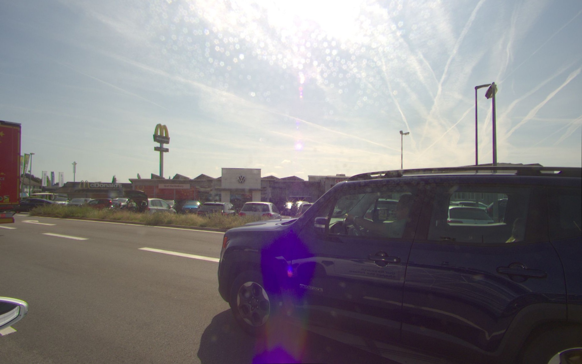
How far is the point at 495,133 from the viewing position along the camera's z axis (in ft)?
24.6

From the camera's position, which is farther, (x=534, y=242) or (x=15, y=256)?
(x=15, y=256)

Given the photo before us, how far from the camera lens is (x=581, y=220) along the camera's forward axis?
197 centimetres

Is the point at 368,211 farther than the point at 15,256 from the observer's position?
No

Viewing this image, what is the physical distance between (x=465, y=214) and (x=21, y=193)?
14.3 m

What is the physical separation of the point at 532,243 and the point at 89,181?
198 feet

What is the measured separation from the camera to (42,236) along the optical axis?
33.8 feet

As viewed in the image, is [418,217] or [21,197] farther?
[21,197]

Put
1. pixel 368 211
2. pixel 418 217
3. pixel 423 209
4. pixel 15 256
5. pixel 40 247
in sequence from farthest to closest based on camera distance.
pixel 40 247 > pixel 15 256 > pixel 368 211 > pixel 423 209 > pixel 418 217

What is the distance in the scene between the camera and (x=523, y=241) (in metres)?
2.85

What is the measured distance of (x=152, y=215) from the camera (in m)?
14.8

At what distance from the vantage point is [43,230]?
11634 millimetres

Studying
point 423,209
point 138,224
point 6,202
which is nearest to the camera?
point 423,209

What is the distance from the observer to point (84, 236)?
10.1m

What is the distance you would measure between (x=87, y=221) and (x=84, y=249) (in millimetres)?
9177

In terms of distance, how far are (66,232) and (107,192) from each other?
45963mm

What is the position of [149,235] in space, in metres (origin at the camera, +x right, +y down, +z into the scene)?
(-4.97, 1.60, 10.41)

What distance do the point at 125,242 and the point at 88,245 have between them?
3.13 feet

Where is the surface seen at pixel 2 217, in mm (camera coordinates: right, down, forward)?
(-10417, 1037, 10750)

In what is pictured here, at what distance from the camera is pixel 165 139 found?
52.0m

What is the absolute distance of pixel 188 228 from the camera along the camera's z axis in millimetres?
12365

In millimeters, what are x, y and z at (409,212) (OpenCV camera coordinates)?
(1077, 220, 2718)

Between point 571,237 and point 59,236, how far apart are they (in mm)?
12700
